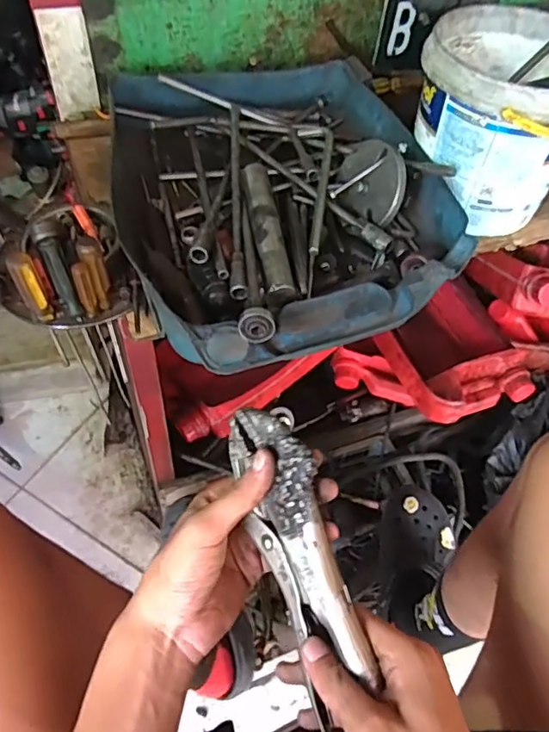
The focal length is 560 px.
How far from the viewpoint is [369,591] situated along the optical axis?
2.881 feet

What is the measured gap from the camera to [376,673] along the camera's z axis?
12.92 inches

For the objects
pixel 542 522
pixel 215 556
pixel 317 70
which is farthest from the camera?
pixel 317 70

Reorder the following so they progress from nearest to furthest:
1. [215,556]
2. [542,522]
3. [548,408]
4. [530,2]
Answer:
[215,556] → [542,522] → [530,2] → [548,408]

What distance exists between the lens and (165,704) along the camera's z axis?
329mm

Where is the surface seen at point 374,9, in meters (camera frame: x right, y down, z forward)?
(0.147, -0.522, 0.826)

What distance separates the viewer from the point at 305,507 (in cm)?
34.5

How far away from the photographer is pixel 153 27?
0.728 metres

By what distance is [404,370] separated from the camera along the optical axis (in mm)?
986

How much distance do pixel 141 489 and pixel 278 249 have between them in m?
0.740

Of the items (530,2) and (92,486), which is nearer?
(530,2)

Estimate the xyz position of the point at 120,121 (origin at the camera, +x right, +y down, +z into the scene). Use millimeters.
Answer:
(-201, -317, 733)

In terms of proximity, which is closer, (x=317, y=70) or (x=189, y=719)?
(x=317, y=70)

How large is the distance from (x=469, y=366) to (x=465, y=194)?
36.8 cm

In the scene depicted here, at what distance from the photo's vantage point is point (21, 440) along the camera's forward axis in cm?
118.8

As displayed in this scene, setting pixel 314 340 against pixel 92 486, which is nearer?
pixel 314 340

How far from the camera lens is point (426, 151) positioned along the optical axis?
67.5 centimetres

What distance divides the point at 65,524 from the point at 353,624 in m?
0.899

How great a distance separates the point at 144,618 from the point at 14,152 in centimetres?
173.2

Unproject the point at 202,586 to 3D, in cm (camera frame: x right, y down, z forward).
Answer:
(-4.3, 13.3, 34.0)

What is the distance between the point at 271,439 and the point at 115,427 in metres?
0.923

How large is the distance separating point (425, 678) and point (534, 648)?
0.461 ft

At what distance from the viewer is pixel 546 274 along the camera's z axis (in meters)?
0.970
